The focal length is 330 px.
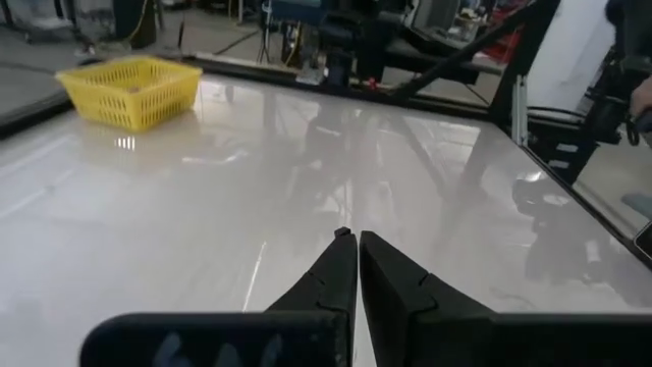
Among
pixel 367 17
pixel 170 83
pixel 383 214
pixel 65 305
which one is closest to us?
pixel 65 305

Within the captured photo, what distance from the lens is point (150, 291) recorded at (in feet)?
0.905

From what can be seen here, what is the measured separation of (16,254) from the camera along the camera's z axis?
0.285 m

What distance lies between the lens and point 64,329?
23.9 cm

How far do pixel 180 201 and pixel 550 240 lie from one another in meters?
0.463

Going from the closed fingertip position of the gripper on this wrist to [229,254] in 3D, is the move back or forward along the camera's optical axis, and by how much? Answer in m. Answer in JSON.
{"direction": "forward", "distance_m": 0.215}

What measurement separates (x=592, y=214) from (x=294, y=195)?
0.445m

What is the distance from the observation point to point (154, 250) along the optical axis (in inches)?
12.32

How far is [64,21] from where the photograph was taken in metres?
2.981

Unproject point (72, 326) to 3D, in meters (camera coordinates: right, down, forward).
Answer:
(-0.190, 0.104, 0.242)

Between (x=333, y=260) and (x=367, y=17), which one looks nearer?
(x=333, y=260)

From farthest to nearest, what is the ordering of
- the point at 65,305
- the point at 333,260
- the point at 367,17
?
the point at 367,17 → the point at 65,305 → the point at 333,260

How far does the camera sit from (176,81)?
20.37 inches

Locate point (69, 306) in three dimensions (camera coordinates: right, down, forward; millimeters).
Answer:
(-202, 94, 255)

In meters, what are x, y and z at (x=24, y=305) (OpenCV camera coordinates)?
(-0.233, 0.091, 0.251)

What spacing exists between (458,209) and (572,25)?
3.534 metres

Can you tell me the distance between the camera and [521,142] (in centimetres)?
65.8

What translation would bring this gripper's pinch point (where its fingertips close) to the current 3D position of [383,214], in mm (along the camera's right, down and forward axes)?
(59, 16, 306)

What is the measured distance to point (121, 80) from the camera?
551 mm

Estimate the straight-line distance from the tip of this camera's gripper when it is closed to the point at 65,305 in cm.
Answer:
27.1

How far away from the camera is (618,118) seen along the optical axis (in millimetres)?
688

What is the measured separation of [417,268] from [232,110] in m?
0.566

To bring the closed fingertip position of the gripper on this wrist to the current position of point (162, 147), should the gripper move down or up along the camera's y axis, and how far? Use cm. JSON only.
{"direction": "up", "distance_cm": 7.4}

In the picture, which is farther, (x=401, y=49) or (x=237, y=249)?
(x=401, y=49)

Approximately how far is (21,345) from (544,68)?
396.6 centimetres

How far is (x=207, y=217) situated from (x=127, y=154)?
0.558 feet

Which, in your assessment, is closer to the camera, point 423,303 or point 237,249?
point 423,303
